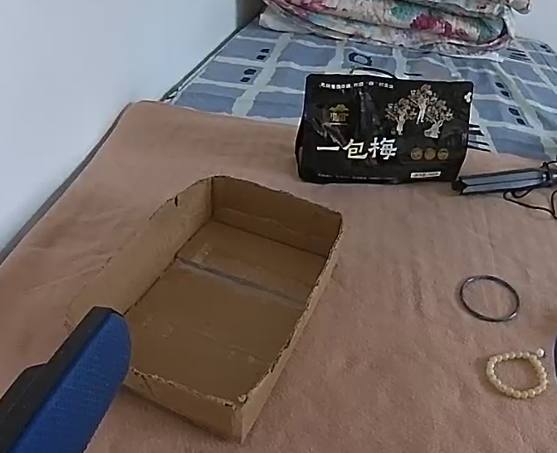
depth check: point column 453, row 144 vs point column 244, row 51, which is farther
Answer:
Of point column 453, row 144 and point column 244, row 51, the camera is farther from point column 244, row 51.
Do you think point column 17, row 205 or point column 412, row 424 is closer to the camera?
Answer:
Of point column 17, row 205 and point column 412, row 424, the lower depth value goes to point column 412, row 424.
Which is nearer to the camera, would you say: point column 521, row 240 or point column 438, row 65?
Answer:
Weighing point column 521, row 240 against point column 438, row 65 for camera distance, the nearer is point column 521, row 240.
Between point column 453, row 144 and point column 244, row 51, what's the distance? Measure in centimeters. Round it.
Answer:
The actual distance between point column 453, row 144 and point column 244, row 51 is close to 68 centimetres.
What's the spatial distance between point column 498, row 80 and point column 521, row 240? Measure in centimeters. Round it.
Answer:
A string stretched from point column 498, row 80 to point column 521, row 240 would measure 72 centimetres.
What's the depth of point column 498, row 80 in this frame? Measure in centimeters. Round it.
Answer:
Point column 498, row 80 is at a depth of 117 centimetres.
